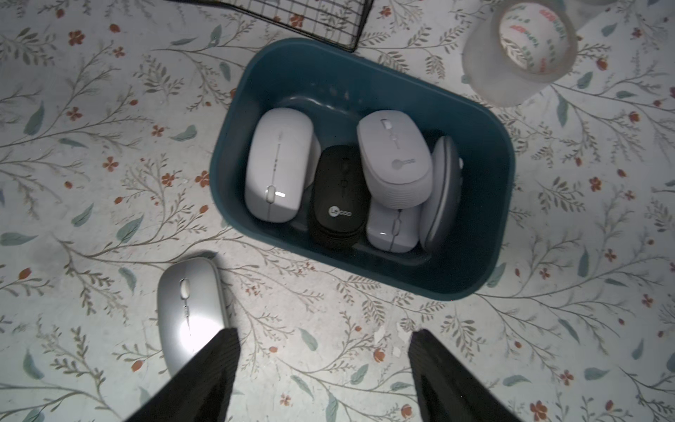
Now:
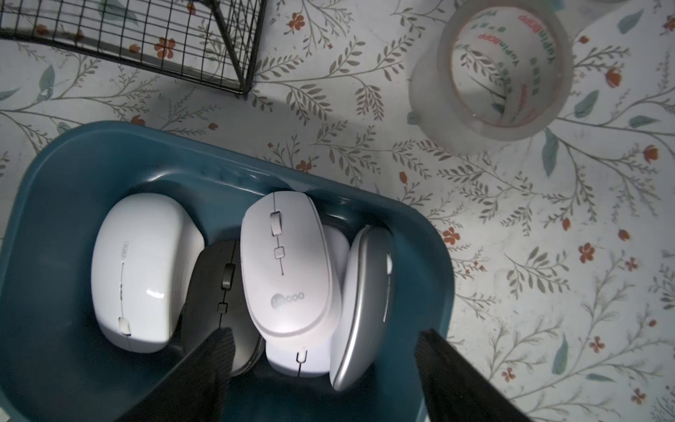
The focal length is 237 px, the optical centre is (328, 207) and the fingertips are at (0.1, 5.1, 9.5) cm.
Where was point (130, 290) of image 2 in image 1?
[281, 164]
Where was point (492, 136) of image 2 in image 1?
[529, 79]
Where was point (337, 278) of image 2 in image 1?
[432, 159]
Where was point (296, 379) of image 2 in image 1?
[386, 254]
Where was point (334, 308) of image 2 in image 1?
[432, 175]
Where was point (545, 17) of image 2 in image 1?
[557, 11]
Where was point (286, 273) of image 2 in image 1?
[401, 147]
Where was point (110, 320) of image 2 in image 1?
[261, 188]
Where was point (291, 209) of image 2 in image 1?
[394, 118]
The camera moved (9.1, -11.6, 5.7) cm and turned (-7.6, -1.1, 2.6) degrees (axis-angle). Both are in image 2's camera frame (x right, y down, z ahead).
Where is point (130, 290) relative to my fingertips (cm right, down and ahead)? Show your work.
Same point in image 1: (281, 164)
Lens distortion: small
With the camera's turn undone = (281, 164) rotated by (7.6, 1.1, -2.6) degrees = (282, 133)
Disparity in y = 133 - 290 = -157 px
Pixels from centre = 133 - 207 = -74 px
Depth = (focal length · move down - pixels from centre · move ahead) / disparity = (237 · (-11.6) - (-74) · 5.7) / (-157) = (-2749.2 - (-421.8)) / (-157) = -2327.4 / (-157) = 14.8 cm
Right of the camera ≈ -12.4 cm
Down from the camera ≈ 4.9 cm
From the fingertips = (right, down, depth) - fingertips = (-12.4, 4.9, 14.8) - (0.1, 5.1, 9.5) = (-12.5, -0.2, 5.3) cm
Would closing now pinch that exact spot? no
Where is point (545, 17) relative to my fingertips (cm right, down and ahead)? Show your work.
Same point in image 1: (557, 11)
Lens distortion: small, but non-square pixels can throw off triangulation
Estimated depth ≈ 16.2 cm
Right of the camera ≈ 15.0 cm
Down from the camera ≈ -12.1 cm
From the fingertips = (right, down, depth) - fingertips = (15.0, -12.1, 16.2) - (0.1, 5.1, 9.5) = (14.9, -17.2, 6.7) cm
Would closing now pinch that exact spot? no
